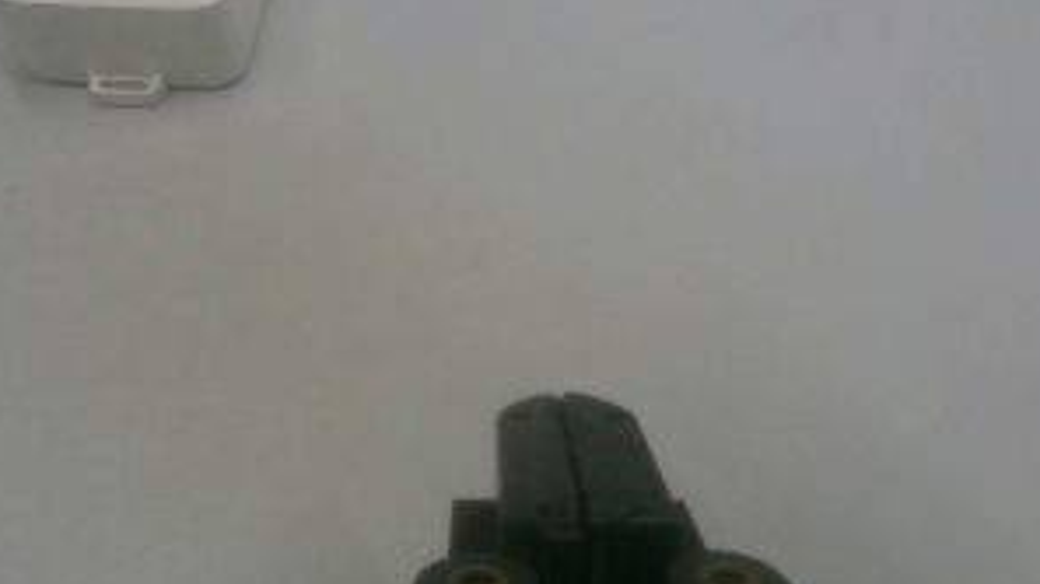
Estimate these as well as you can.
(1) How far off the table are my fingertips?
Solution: 2.4 inches.
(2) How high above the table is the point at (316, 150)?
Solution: 0.0 inches.
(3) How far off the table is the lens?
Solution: 6.3 inches.
